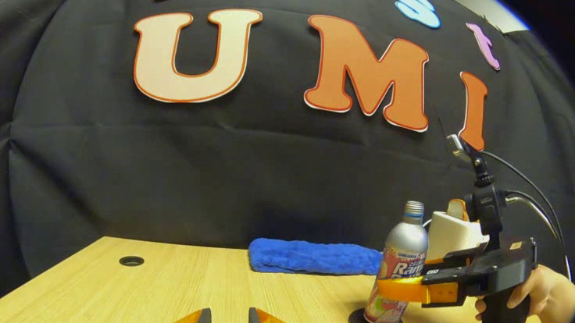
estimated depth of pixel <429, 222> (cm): 68
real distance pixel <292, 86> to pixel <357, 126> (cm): 20
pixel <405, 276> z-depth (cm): 26
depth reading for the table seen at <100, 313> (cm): 22
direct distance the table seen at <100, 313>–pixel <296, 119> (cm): 60
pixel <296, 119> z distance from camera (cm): 62
